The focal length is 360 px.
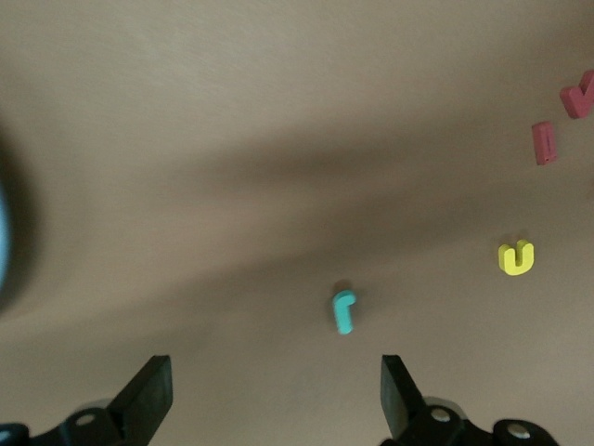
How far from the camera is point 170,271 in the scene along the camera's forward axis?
9.64 inches

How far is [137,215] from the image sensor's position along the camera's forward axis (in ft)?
0.754

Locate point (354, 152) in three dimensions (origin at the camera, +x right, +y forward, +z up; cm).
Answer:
(3.5, 23.3, 4.8)

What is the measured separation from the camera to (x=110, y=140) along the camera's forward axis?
0.214 m

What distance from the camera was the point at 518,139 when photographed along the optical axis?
242mm

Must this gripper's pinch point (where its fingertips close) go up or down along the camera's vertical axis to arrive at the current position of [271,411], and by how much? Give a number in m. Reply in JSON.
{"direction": "down", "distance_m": 0.088}

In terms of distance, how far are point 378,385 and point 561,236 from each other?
184 millimetres

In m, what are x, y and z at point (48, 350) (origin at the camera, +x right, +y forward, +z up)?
(-0.179, 0.253, -0.088)

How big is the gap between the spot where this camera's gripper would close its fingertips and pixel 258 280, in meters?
0.095

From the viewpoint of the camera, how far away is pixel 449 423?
0.100 m

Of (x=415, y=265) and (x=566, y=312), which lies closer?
(x=415, y=265)

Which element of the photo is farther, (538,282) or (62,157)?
(538,282)

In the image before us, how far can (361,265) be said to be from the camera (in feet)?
0.851

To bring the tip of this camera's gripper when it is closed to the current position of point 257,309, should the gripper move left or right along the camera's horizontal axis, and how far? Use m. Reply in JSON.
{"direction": "left", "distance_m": 0.020}

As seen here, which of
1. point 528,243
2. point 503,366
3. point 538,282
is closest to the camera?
point 528,243

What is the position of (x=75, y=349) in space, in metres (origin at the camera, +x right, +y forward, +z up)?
(-0.161, 0.256, -0.088)

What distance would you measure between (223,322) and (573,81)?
288 millimetres

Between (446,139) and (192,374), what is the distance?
250mm

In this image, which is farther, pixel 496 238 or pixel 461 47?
pixel 496 238

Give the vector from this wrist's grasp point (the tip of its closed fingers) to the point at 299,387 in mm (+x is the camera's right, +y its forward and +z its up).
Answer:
(10, 124, -67)

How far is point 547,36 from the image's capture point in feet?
0.729

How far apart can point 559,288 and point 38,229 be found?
14.98 inches

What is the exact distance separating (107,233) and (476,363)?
0.303 m

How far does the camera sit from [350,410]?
0.302 m

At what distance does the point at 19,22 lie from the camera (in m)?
0.190

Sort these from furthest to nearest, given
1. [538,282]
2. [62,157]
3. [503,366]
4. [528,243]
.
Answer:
[503,366]
[538,282]
[528,243]
[62,157]

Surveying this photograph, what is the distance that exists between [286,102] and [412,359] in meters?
0.221
